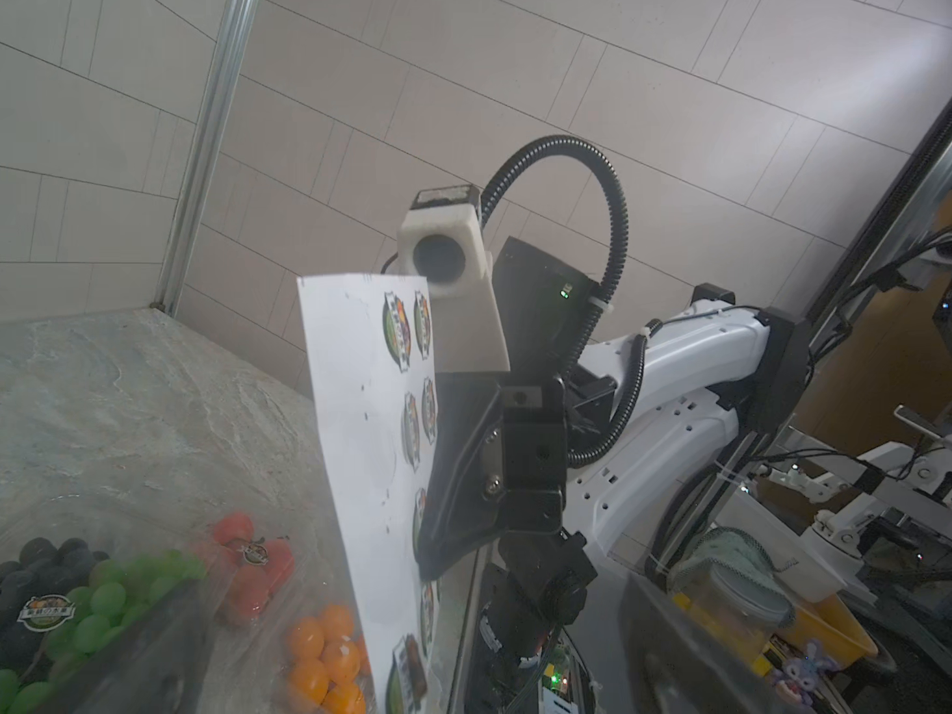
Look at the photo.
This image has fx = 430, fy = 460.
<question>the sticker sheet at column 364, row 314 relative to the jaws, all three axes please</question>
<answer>left: 12 millimetres, up: 48 millimetres, forward: 31 millimetres</answer>
